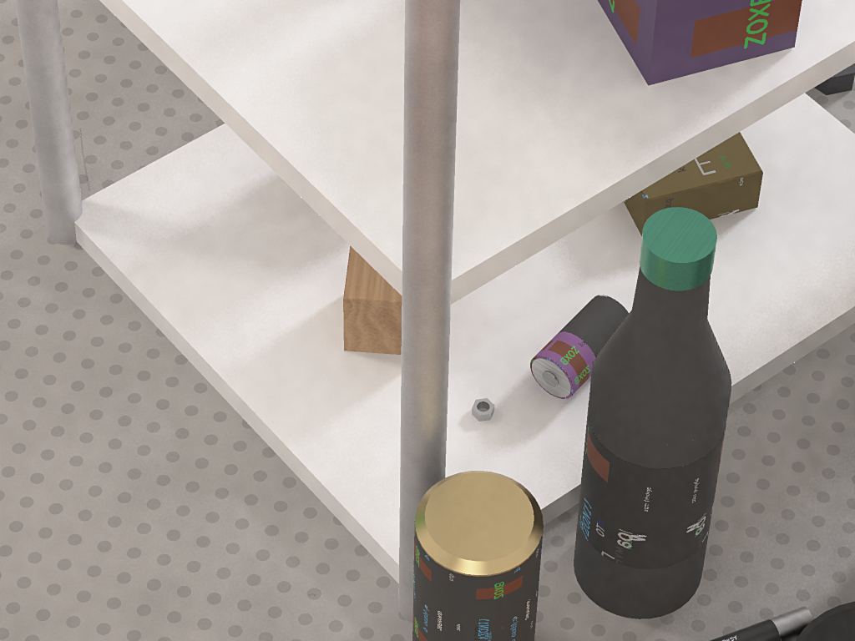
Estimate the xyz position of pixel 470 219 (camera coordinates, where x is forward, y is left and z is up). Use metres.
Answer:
(1.118, -0.018, 0.041)

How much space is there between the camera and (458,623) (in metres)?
1.144

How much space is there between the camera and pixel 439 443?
1.155 metres

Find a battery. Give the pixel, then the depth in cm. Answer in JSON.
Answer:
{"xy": [577, 347], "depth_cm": 130.9}

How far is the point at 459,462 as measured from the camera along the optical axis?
129.5 centimetres

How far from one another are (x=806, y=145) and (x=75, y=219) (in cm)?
38.0

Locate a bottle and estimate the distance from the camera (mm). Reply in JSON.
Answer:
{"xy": [655, 431], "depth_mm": 1151}

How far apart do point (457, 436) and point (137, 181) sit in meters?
0.231

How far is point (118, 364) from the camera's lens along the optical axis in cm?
135.0

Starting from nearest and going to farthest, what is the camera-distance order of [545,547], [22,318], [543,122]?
[543,122]
[545,547]
[22,318]

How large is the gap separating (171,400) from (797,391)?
1.004ft

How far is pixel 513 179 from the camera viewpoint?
3.717 ft

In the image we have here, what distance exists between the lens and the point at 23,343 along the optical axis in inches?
53.45

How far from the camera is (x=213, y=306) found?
1.355m

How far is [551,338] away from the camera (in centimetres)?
134.5

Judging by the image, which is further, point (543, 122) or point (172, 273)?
point (172, 273)

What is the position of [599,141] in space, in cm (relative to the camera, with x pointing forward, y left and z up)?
(114.7, -7.2, 7.5)

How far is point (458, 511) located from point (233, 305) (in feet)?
0.866

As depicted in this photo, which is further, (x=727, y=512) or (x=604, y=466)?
(x=727, y=512)
